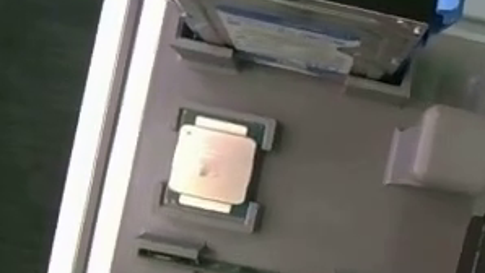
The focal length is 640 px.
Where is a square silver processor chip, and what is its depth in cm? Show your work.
Position in the image: (210, 176)
Endpoints: (172, 161), (250, 177)
Apparent span = √((250 − 172)² + (177 − 161)²) = 80 px
Physical span ≈ 4.4 cm
Depth = focal length × physical span ÷ apparent span = 640 × 4.4 ÷ 80 = 35.2 cm
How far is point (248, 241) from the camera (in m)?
0.366
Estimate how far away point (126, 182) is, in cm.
37.2
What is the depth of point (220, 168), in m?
0.351
